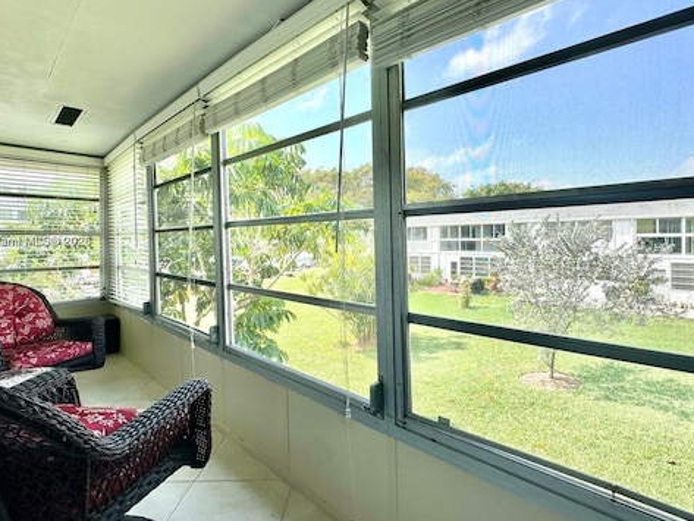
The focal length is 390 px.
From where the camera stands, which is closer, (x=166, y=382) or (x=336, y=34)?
(x=336, y=34)

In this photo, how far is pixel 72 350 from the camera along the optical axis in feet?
10.9

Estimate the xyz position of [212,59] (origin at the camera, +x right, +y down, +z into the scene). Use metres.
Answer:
(-0.82, -1.24, 2.41)

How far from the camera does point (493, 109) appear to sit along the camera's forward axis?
1.25 metres

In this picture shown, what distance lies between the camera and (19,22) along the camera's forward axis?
199 centimetres

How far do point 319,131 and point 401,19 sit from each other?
725 mm

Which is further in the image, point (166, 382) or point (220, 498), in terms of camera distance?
point (166, 382)

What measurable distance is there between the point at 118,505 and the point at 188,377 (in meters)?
1.89

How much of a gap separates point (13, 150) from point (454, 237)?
512 centimetres

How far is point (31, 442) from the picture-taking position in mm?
1198

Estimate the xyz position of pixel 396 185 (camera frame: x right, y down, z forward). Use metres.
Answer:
(0.20, -0.29, 1.50)

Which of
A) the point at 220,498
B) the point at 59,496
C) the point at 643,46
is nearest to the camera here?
the point at 643,46

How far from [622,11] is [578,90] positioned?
214 millimetres

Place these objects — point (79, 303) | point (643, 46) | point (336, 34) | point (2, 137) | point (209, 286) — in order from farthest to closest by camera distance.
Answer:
1. point (79, 303)
2. point (2, 137)
3. point (209, 286)
4. point (336, 34)
5. point (643, 46)

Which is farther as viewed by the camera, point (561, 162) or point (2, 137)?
point (2, 137)

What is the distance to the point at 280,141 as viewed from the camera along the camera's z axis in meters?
2.25

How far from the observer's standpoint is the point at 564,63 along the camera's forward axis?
1.08 meters

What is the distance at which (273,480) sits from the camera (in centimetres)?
220

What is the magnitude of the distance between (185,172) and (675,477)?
3372 mm

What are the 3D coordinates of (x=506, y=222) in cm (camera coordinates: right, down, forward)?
(52, -13, 123)

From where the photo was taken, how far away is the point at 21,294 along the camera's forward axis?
11.9ft

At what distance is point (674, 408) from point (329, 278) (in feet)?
4.59

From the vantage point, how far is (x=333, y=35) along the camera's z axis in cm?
165
